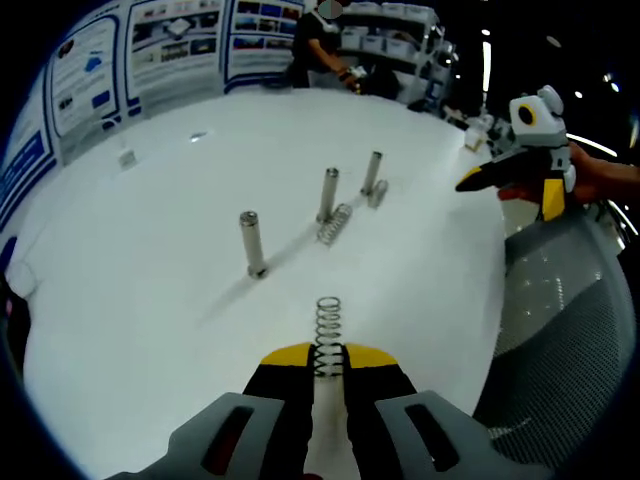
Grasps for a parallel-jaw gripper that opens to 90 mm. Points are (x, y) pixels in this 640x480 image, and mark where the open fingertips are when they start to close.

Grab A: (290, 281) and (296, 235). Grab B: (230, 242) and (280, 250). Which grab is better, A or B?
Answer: B

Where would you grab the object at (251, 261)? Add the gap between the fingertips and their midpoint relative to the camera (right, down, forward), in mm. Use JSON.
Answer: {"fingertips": [[228, 248], [279, 251]], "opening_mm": 37, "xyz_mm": [-49, 4, 142]}

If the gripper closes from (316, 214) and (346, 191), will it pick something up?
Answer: Yes

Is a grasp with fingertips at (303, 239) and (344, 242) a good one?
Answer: No

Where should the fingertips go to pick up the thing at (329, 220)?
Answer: [[309, 209], [343, 190]]

